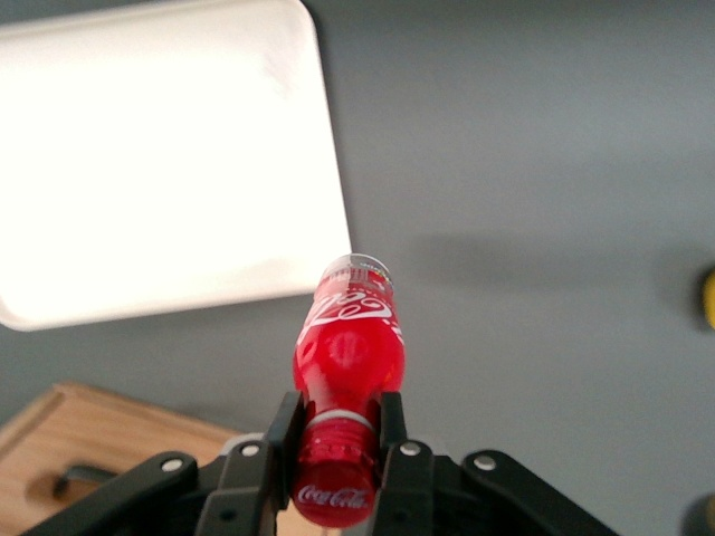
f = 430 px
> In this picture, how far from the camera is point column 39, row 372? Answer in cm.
~47.4 centimeters
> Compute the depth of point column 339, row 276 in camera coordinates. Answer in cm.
~22.7 centimeters
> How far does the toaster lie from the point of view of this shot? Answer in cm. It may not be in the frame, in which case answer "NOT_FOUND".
NOT_FOUND
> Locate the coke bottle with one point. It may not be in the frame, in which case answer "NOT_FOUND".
column 348, row 381
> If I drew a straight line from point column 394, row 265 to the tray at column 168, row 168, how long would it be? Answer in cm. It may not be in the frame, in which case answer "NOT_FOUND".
~23.6 centimeters
